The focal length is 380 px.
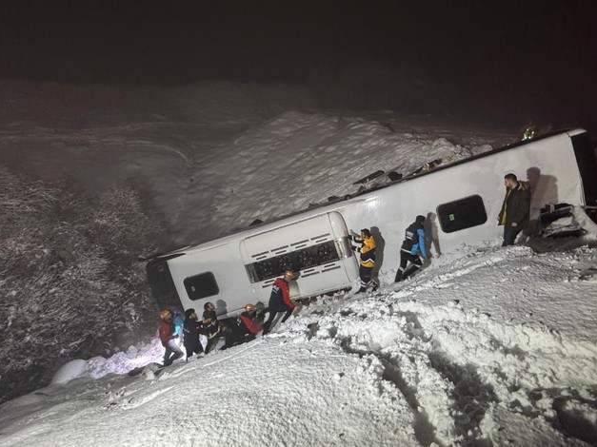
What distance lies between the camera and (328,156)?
14.5 meters

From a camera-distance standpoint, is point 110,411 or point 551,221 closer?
point 110,411

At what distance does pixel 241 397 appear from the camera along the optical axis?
370cm

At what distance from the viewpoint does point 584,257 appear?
14.3ft

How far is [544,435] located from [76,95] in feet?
95.8

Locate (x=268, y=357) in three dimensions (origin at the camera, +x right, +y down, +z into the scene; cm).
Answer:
(-33, 155, 442)

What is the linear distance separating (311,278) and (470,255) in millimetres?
3018

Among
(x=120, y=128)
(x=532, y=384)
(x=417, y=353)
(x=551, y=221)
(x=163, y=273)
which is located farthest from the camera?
(x=120, y=128)

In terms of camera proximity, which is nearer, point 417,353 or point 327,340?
point 417,353

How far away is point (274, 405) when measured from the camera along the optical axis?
342 centimetres

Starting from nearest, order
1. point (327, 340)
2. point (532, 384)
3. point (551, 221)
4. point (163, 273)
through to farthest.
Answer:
1. point (532, 384)
2. point (327, 340)
3. point (551, 221)
4. point (163, 273)

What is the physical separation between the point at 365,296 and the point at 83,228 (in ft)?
30.5

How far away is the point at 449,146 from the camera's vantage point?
34.5 feet

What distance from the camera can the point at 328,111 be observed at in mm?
23319

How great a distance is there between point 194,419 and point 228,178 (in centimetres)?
1413

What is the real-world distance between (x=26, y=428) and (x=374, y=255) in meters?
5.49

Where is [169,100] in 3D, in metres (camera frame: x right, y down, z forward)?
(-8.63, -8.44, 26.89)

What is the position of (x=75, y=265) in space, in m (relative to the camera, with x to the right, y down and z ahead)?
(-6.00, 1.16, 11.02)

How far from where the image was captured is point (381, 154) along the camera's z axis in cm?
1242

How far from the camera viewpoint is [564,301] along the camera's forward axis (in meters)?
3.51

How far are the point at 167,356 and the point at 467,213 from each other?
6979 millimetres

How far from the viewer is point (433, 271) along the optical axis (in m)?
6.04

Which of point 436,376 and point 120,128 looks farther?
point 120,128
